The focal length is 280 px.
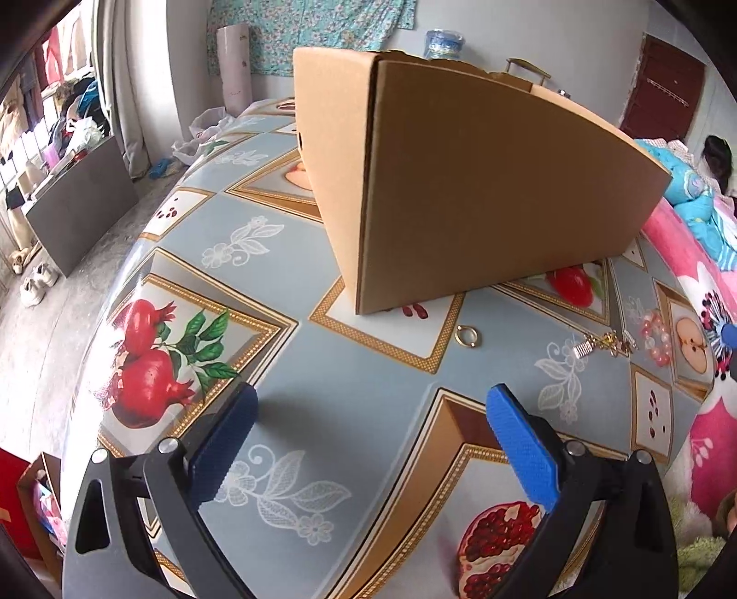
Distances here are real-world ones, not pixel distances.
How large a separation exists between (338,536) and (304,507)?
1.8 cm

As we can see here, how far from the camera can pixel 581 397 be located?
0.121 metres

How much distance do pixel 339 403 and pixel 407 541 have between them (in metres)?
0.067

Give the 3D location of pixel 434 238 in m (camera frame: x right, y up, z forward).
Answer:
(0.026, 0.029, 0.110)

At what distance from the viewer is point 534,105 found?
0.207 feet

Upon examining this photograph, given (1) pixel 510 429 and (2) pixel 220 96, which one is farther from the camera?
(2) pixel 220 96

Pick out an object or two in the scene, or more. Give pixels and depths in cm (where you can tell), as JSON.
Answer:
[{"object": "cardboard box", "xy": [484, 184], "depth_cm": 9.1}, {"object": "gold ring", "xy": [468, 335]}]

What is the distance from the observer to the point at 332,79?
8.1 centimetres

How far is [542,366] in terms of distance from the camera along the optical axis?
5.22 inches

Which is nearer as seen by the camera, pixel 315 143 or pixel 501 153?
pixel 501 153

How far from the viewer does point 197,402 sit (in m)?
0.108

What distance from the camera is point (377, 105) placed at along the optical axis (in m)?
0.061

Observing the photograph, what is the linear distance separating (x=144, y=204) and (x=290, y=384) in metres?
1.444

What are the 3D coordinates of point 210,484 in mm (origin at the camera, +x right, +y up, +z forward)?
(-47, -51, 62)

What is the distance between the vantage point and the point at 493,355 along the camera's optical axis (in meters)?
0.136

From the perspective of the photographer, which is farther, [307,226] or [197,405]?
[307,226]

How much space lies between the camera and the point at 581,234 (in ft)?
0.474

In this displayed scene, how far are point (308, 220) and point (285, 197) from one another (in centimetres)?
3.7
